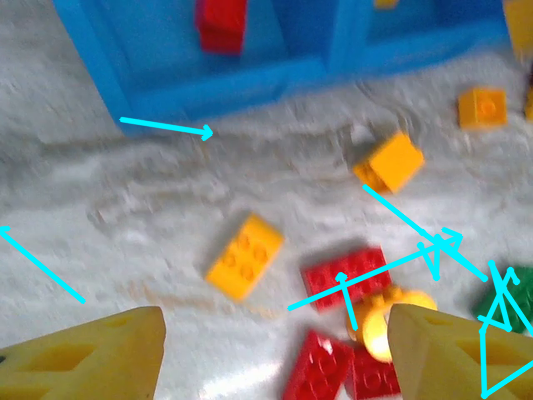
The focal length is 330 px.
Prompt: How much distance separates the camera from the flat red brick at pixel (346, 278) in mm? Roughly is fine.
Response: 248 millimetres.

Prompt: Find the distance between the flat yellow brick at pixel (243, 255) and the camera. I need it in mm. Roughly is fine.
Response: 237 millimetres.

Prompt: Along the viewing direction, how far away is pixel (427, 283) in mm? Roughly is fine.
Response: 280 millimetres.

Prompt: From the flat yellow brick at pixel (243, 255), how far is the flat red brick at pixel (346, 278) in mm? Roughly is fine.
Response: 80 millimetres.

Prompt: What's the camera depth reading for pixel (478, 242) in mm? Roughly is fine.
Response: 292 millimetres.

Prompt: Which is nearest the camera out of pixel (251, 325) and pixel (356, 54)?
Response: Pixel (356, 54).

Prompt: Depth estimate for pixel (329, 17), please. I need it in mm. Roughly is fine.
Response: 196 millimetres.

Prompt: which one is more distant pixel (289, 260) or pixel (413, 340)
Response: Pixel (289, 260).

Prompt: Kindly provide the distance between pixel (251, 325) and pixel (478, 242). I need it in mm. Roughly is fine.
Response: 215 millimetres.

